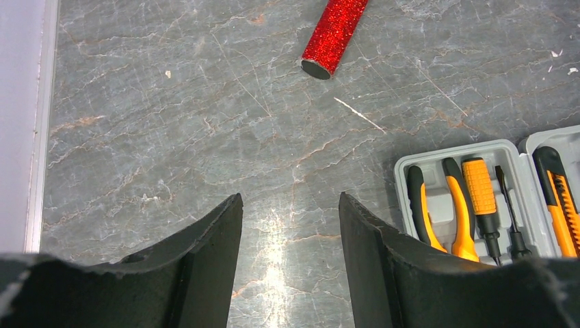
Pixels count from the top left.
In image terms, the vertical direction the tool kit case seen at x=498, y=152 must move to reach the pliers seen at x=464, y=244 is down.
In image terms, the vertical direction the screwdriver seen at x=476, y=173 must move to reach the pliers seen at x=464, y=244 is down.
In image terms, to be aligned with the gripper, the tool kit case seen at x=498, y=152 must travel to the left.
